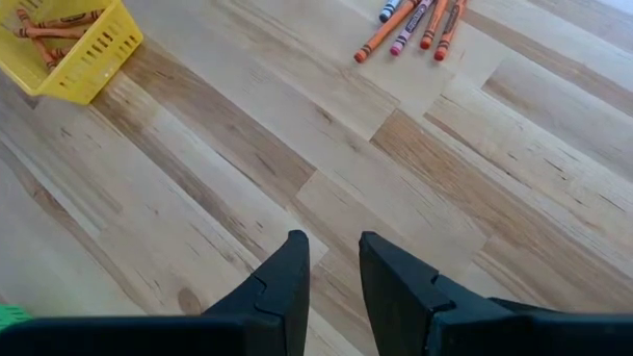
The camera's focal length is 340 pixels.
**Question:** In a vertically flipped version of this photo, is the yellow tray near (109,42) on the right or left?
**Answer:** left

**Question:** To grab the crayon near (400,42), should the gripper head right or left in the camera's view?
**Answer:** right

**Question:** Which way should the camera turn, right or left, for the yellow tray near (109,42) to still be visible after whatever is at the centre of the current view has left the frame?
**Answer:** left

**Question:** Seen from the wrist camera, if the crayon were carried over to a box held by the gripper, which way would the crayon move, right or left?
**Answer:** left

